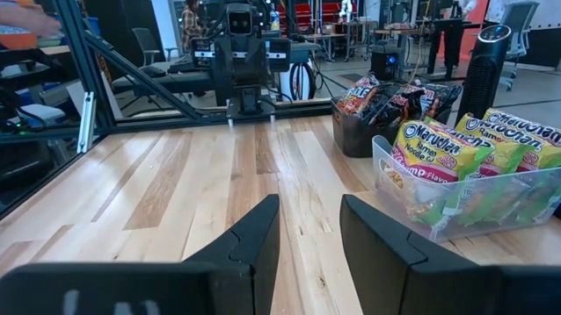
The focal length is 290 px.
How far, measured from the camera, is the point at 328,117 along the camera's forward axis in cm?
71.8

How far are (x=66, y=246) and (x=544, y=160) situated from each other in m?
0.559

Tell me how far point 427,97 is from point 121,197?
55.9cm

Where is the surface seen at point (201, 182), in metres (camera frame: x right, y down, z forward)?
(-0.128, 0.040, 0.463)

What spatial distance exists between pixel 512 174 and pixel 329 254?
208 mm

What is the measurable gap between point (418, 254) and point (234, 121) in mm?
677

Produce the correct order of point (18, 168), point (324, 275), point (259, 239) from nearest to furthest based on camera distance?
point (259, 239), point (324, 275), point (18, 168)

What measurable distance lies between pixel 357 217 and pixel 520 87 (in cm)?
442.1

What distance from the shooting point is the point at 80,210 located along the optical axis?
0.409m

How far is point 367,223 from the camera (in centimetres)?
7.8

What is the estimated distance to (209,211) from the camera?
15.32 inches

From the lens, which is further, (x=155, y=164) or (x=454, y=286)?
(x=155, y=164)

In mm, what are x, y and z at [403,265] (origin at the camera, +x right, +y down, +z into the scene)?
(26, 23, 60)

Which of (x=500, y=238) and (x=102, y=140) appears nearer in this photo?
(x=500, y=238)

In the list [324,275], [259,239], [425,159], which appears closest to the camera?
[259,239]

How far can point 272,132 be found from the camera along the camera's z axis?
641mm

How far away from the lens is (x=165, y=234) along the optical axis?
35.3cm

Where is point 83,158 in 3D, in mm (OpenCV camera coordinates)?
(-399, 2, 573)

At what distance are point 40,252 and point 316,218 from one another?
1.097ft

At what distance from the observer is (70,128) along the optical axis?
2.198 feet

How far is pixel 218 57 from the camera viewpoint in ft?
1.814

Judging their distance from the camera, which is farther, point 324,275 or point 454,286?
point 324,275

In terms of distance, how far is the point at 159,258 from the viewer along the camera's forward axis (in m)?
0.318
